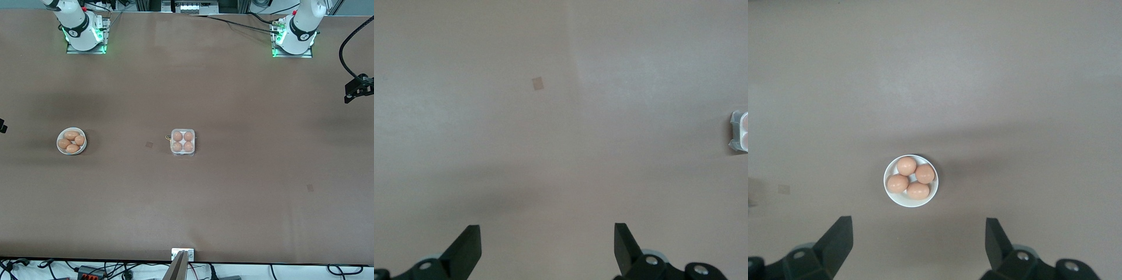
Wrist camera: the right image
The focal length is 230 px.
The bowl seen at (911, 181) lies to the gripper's left.
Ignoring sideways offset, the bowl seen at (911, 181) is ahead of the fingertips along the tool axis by 0.346 metres.
